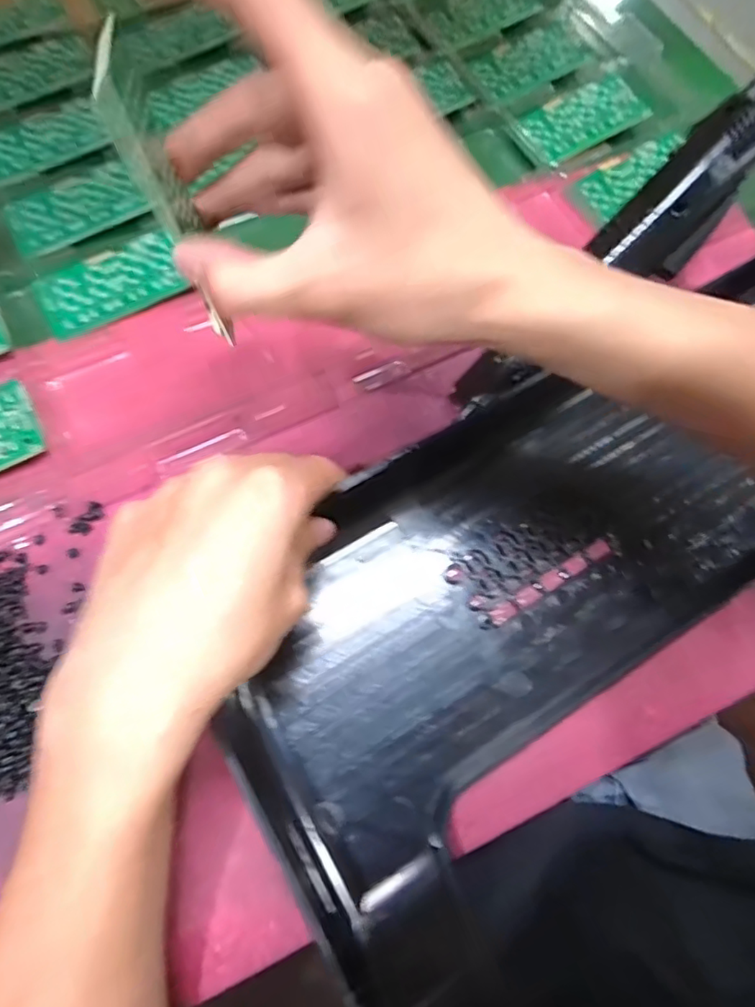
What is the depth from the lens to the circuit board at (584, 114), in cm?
42.0
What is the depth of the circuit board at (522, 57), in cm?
44.1
